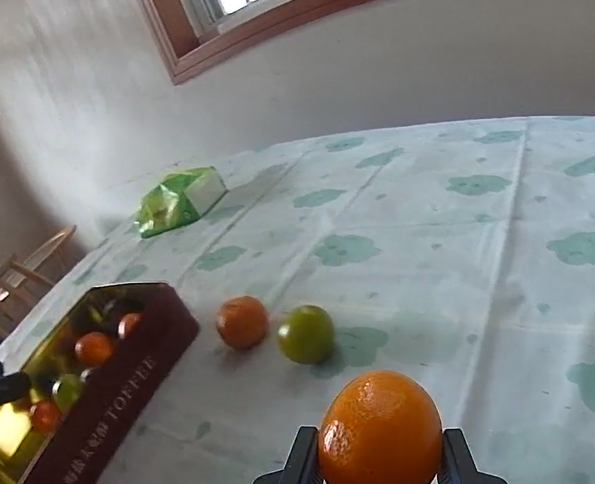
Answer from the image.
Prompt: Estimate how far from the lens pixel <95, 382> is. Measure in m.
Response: 0.272 metres

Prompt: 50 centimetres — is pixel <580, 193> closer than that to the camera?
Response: Yes

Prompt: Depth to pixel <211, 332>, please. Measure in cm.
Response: 34.9 centimetres

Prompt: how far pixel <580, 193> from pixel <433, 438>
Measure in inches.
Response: 12.2 inches

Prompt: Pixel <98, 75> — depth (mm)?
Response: 1386 millimetres

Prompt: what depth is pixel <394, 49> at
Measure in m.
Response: 0.797 metres

